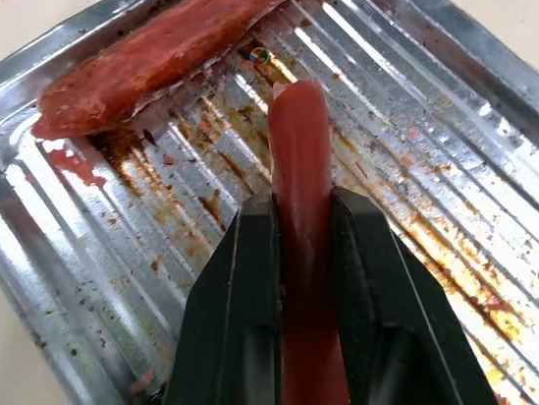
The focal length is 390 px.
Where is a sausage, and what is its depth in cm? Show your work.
Location: (113, 85)
Opposite edges: (159, 15), (195, 72)
Apparent span = sqrt((195 - 159)^2 + (72 - 15)^2) = 67 px
Real span ≈ 1.8 cm
Depth = focal length * real span / apparent span = 390 * 1.8 / 67 = 10.5 cm
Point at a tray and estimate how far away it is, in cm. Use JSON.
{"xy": [479, 159], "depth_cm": 11.6}
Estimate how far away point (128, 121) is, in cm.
11.7
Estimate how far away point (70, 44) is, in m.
0.11
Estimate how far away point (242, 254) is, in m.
0.07
